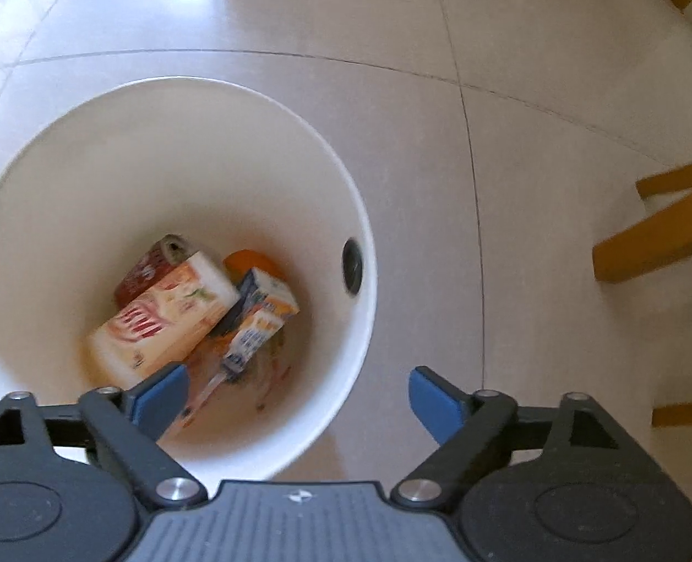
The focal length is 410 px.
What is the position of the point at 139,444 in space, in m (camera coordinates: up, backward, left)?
(-0.032, -0.067, 0.040)

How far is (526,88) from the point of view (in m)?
0.614

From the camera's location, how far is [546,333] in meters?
0.483

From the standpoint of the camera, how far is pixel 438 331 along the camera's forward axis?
46.2 centimetres

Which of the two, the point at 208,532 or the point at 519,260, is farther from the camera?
the point at 519,260

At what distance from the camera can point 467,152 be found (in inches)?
21.55

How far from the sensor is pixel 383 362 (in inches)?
17.54

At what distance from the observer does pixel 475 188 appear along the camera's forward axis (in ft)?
1.737

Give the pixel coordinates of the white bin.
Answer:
(171, 130)

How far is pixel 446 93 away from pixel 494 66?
14.2 centimetres

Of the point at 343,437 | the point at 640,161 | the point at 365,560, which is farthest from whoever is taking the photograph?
the point at 640,161

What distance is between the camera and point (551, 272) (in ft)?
1.670

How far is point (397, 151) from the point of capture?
1.747 feet

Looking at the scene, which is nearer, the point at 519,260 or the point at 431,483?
the point at 431,483

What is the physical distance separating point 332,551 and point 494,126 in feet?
2.092

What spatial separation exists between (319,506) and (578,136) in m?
0.742

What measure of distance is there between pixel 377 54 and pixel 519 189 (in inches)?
12.18

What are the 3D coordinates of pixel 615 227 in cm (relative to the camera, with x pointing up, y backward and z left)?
(8.8, -55.8, -43.8)
